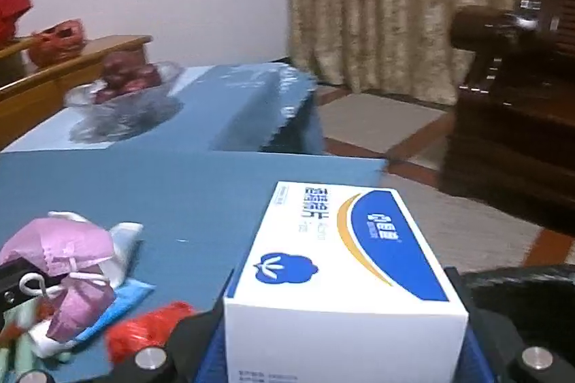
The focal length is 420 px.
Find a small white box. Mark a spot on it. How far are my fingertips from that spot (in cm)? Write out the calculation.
Where the fingertips would meet: at (348, 291), depth ≈ 12.9 cm
Small white box: at (343, 307), depth ≈ 8.8 cm
Forward = object depth − fingertip depth = 8.8 − 12.9 = -4.1 cm
Right of the fingertips ≈ -0.1 cm
Down from the fingertips ≈ -0.8 cm
Distance = √(forward² + right² + down²) = √((-4.1)² + (-0.1)² + (-0.8)²) = 4.2 cm
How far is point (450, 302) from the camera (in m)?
0.093
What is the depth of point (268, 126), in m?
0.951
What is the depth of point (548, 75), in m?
1.503
